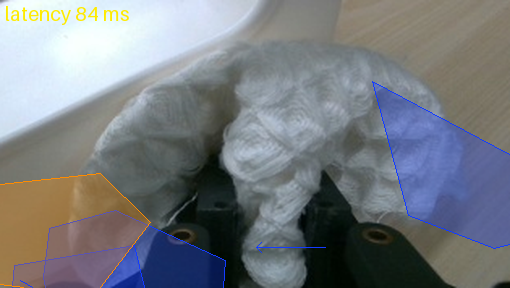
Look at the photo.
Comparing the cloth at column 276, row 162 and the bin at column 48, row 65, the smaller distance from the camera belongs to the cloth.
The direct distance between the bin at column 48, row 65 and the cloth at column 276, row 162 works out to 185 mm.
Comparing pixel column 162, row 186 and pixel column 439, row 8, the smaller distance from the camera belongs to pixel column 162, row 186.
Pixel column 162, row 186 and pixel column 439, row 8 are 206 mm apart.
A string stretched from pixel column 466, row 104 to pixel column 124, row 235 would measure 171 mm.
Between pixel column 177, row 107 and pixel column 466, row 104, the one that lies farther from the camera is pixel column 466, row 104.
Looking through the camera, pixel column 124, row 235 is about 93 mm away.
